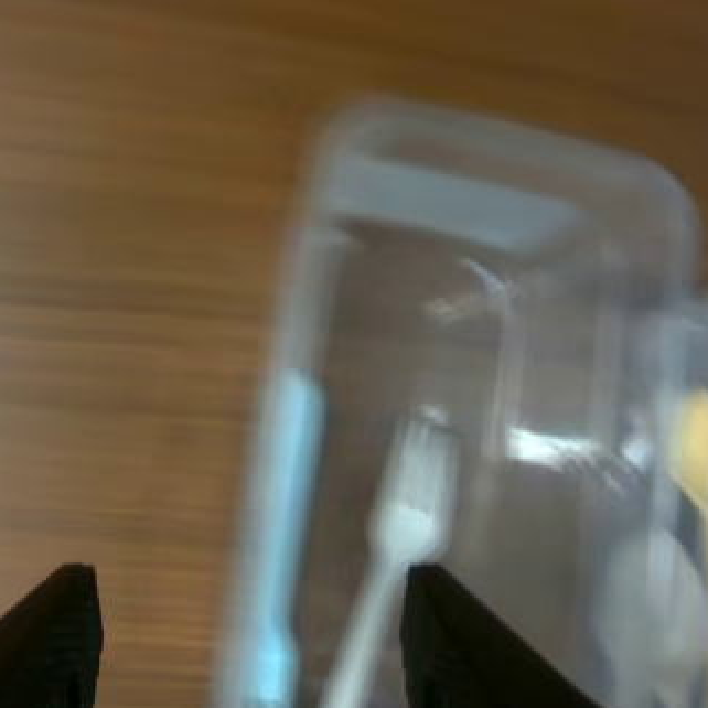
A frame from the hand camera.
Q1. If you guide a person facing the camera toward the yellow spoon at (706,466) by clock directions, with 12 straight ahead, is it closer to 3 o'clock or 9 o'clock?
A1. 9 o'clock

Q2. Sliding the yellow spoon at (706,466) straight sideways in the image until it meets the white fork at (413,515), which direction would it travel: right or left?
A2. left

